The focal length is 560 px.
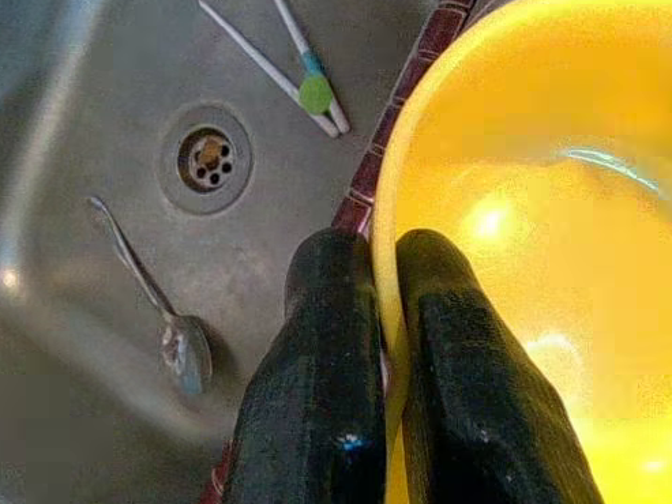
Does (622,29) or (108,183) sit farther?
(108,183)

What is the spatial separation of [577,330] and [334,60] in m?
0.286

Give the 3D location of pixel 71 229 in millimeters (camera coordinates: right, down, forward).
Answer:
(-223, -19, 457)

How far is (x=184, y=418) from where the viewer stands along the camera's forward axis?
15.86 inches

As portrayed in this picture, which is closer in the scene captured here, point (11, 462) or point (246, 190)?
point (11, 462)

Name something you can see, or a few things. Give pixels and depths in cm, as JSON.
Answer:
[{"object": "spoon", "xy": [161, 305], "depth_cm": 43.0}]

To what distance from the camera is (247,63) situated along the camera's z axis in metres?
0.396

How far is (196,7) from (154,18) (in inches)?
1.50

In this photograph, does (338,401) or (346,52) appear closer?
(338,401)

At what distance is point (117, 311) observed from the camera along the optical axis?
0.442 meters

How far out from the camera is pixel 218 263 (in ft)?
1.373

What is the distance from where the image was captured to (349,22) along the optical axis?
0.363 m

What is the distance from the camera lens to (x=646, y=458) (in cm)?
13.7

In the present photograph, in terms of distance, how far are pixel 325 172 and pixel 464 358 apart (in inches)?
12.83

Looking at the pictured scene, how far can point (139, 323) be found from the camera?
17.12 inches

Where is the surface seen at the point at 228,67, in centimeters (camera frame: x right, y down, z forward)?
(-8.1, -13.9, 40.2)

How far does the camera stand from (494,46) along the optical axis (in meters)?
0.089

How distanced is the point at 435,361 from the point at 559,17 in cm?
6.3
